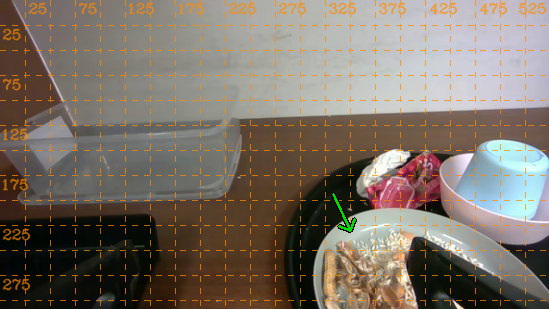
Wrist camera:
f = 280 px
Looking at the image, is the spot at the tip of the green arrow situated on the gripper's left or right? right
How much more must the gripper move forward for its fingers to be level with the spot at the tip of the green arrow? 16.6 centimetres
